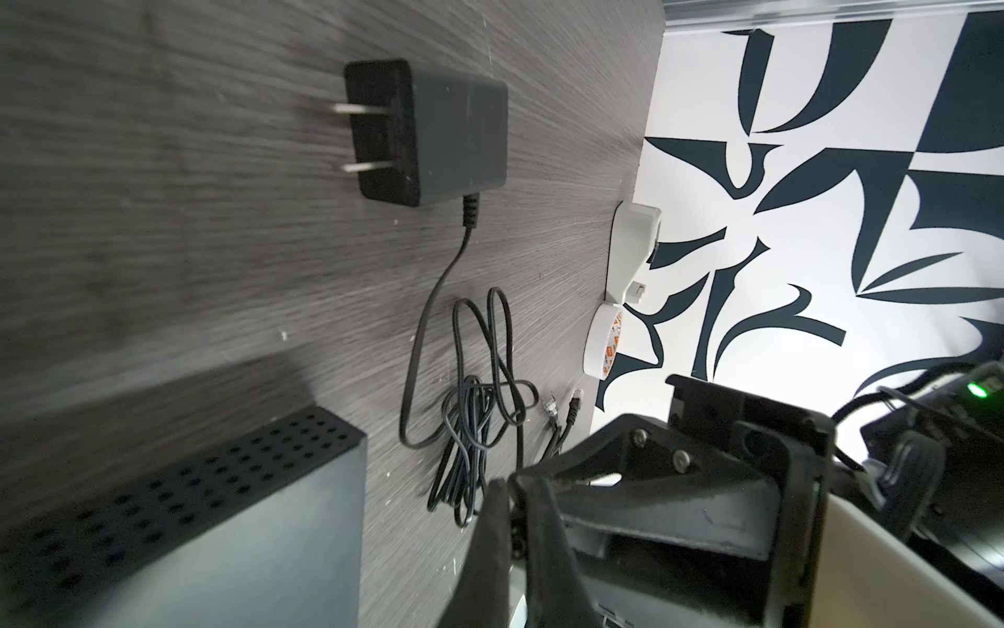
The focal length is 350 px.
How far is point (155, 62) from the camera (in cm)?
6.7
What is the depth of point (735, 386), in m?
0.55
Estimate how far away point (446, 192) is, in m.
0.11
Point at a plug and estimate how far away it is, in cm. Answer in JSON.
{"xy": [426, 116], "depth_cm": 9.6}
